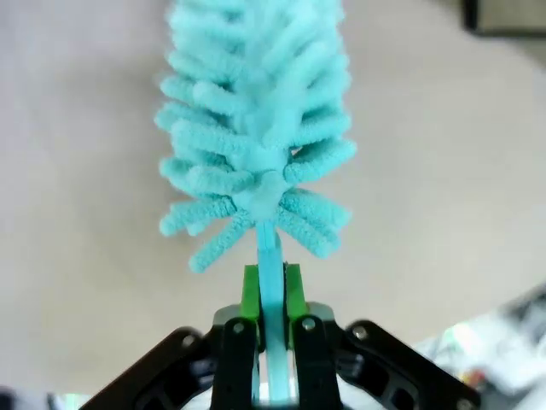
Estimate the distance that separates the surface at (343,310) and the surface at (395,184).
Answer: About 13.7 centimetres apart.
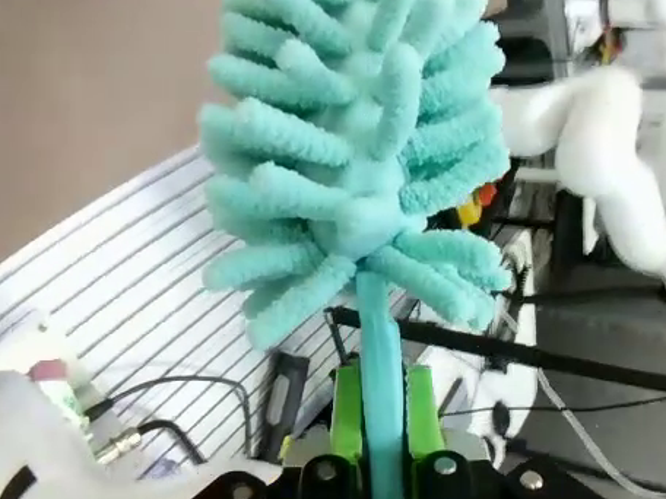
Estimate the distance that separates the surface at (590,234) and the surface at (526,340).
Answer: About 90.7 centimetres apart.
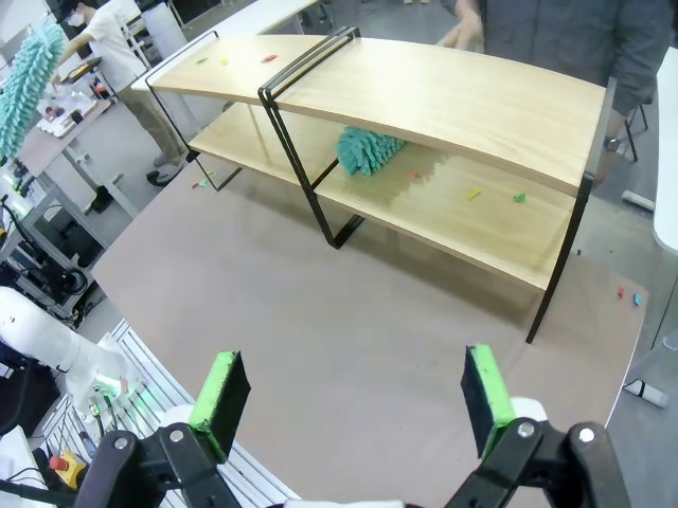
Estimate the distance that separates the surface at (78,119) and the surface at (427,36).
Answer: About 252.6 centimetres apart.
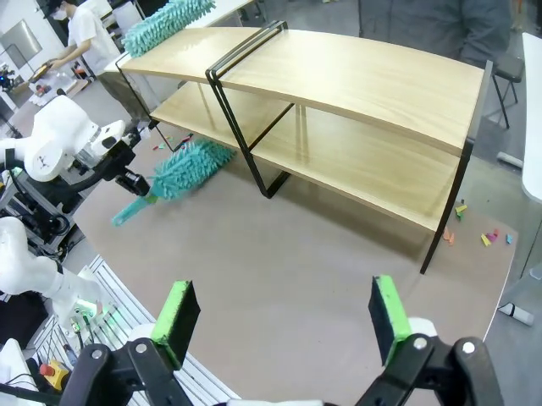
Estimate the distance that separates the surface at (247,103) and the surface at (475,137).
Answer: About 56.0 centimetres apart.
